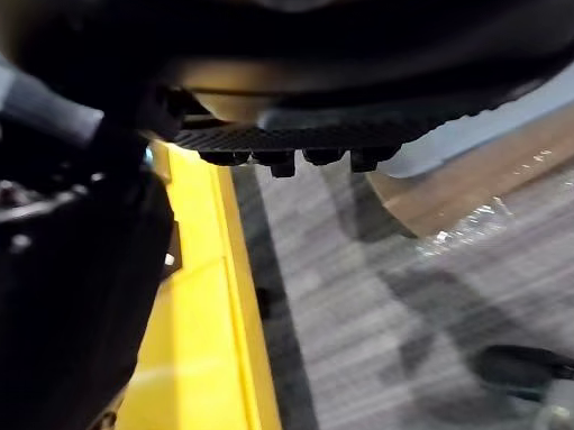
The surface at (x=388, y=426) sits 56.9 cm from the camera.
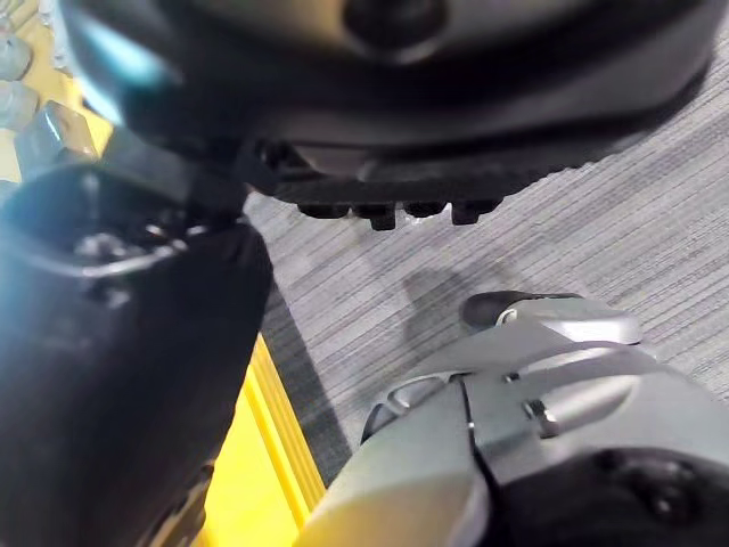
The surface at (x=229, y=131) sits 4.9 cm from the camera.
